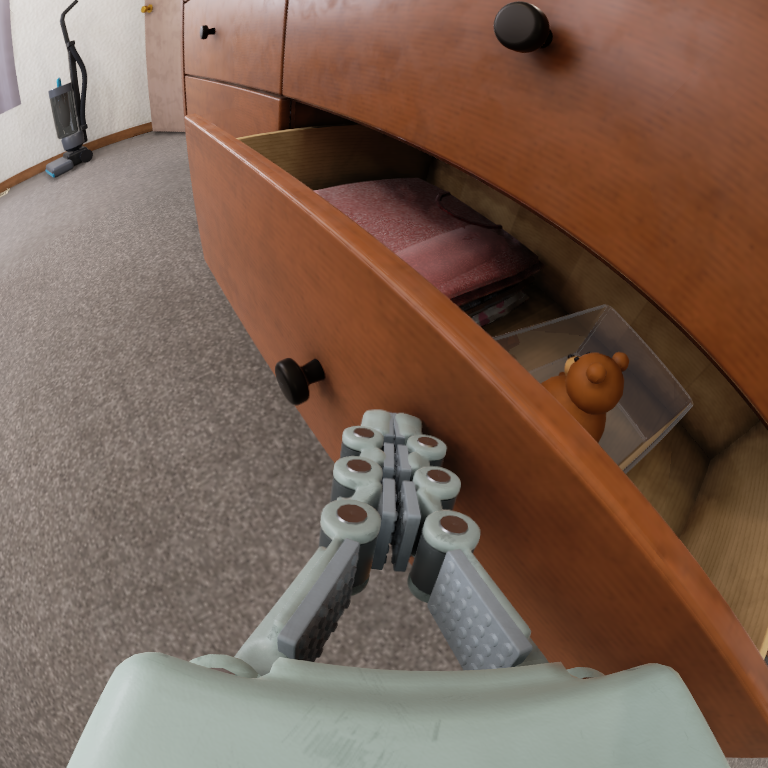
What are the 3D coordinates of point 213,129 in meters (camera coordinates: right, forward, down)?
(-0.150, 0.247, -0.223)

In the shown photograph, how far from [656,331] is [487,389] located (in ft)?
1.332

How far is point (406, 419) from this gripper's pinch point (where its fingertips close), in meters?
0.015

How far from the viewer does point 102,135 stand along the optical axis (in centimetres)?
160.3

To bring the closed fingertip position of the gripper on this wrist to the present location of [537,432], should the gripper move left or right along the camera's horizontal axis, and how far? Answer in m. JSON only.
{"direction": "right", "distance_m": 0.044}

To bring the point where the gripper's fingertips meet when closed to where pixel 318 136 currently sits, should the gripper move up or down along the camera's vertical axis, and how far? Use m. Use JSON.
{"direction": "up", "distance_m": 0.351}

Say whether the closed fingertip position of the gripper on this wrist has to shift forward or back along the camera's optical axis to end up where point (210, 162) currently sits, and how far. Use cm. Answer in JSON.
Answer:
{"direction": "forward", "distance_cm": 11.6}

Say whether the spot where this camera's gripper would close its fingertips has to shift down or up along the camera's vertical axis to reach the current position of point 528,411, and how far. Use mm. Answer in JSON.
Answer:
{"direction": "up", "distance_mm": 19}

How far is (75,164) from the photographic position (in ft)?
4.691

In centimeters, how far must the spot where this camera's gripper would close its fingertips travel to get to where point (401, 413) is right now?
1.9

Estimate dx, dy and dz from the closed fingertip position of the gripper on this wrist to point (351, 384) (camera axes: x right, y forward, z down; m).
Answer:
(-0.020, 0.055, -0.027)

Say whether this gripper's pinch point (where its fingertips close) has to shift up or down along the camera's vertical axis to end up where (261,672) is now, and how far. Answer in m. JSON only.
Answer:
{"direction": "down", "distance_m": 0.022}

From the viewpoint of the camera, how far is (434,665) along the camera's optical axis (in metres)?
0.441

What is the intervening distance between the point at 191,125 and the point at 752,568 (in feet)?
2.016

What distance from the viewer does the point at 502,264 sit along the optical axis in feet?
1.217

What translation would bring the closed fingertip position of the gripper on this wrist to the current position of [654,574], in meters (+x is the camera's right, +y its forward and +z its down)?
(0.079, -0.067, 0.030)

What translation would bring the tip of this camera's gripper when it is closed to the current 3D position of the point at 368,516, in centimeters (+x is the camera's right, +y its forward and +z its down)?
(-0.6, -6.0, 0.5)

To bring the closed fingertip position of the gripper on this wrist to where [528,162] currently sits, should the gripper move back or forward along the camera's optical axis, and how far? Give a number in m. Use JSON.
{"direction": "forward", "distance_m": 0.030}

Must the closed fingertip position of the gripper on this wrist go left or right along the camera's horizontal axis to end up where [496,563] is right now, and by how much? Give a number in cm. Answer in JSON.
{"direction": "right", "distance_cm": 5.1}

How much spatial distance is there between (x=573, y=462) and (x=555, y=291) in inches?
17.84
